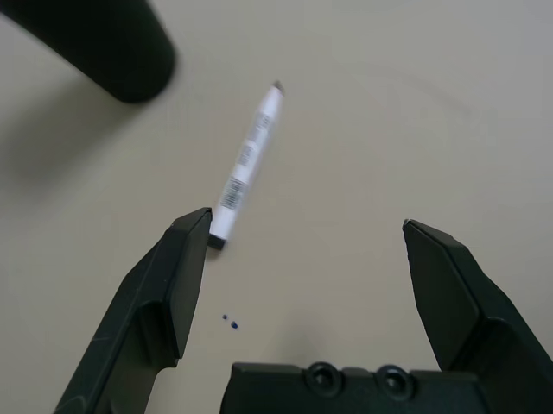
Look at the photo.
Q1. Could you estimate how far the spot at pixel (503, 288) is from the camera (millimeters)? Digits only.
A1. 190

Q2. Can you tell how far the spot at pixel (362, 108) is from the camera (millimeters)? Digits only.
A2. 225

Q3. Find the distance between the spot at pixel (355, 152) and the camera. Use millimeters. Digits only.
A3. 219

Q4. From the camera's point of view, which is nearer: the spot at pixel (326, 316) or the spot at pixel (121, 343)?
A4. spot at pixel (121, 343)

Q5. Which object lies further away from the lens, the spot at pixel (27, 253) or the spot at pixel (470, 228)?
A5. spot at pixel (27, 253)

